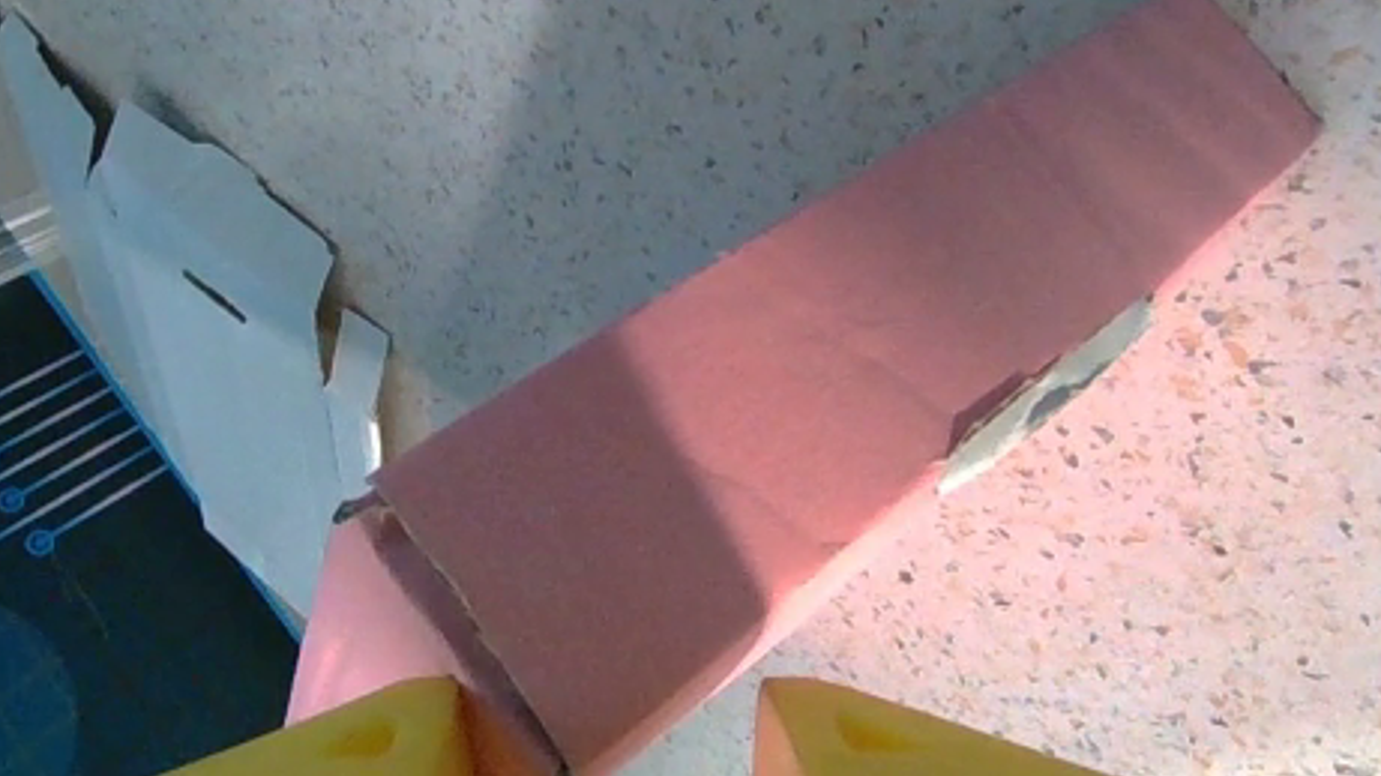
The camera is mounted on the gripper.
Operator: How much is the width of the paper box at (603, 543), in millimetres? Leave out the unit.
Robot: 29
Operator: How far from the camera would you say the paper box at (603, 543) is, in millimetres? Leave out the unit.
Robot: 94
